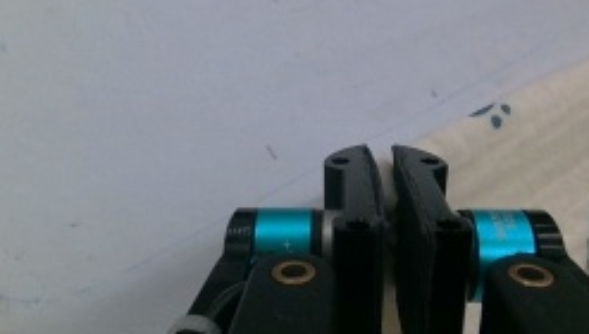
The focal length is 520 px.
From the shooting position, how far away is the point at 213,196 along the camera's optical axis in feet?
0.502

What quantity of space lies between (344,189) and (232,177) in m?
0.071

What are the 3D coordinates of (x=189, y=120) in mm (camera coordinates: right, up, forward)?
(-33, 15, 166)

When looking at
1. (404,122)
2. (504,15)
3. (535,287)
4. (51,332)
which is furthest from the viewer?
(504,15)

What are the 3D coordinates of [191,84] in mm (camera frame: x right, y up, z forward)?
(-34, 27, 174)

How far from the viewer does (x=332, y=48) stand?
191 mm

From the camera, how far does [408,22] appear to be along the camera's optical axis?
8.02 inches

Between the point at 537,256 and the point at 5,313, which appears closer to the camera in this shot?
the point at 537,256

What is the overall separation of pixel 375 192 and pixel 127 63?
0.378 ft

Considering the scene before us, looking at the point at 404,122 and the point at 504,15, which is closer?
the point at 404,122

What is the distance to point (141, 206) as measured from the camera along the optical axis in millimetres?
149

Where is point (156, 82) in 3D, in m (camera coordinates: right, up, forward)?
(-0.045, 0.028, 0.173)

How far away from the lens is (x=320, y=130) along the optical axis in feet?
0.559

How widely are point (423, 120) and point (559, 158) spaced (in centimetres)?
4.6

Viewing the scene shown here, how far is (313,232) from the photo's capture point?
0.086 m

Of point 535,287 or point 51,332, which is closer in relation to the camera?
point 535,287

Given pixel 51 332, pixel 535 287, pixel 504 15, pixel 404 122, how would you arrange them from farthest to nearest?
pixel 504 15 > pixel 404 122 > pixel 51 332 > pixel 535 287

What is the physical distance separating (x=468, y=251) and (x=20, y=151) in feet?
0.429

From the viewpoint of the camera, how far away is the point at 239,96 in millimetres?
174

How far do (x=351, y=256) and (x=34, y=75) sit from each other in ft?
0.439

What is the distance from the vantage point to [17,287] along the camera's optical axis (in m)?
0.133

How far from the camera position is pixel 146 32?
0.603ft
